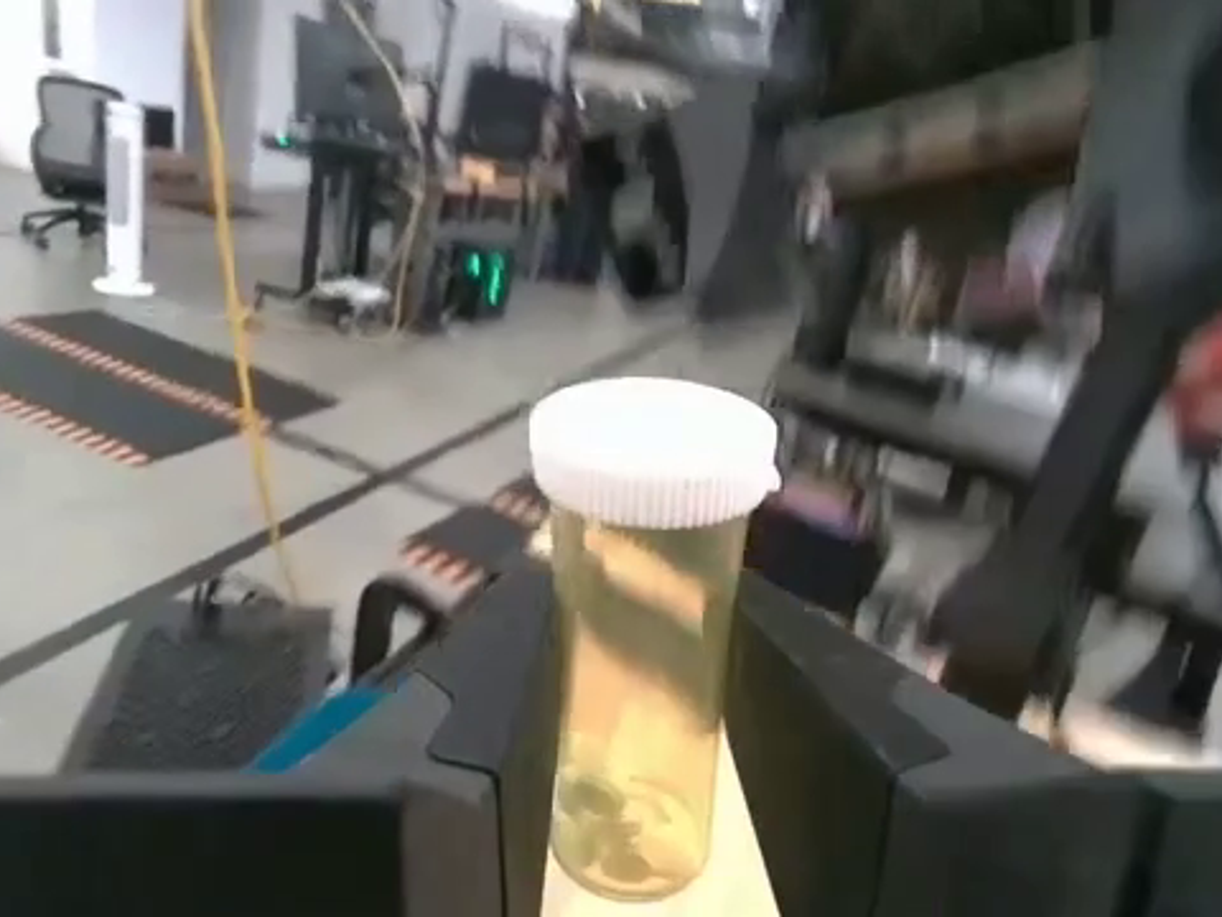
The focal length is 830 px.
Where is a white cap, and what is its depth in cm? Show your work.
Location: (653, 447)
Edges: (533, 453), (775, 453)
Apparent size = 775 - 533 = 242 px
Actual size ≈ 2.5 cm
Depth = focal length · actual size / apparent size = 830 · 2.5 / 242 = 8.6 cm
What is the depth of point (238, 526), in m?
2.319
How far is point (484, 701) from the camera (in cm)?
7.0
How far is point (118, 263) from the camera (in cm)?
409.7
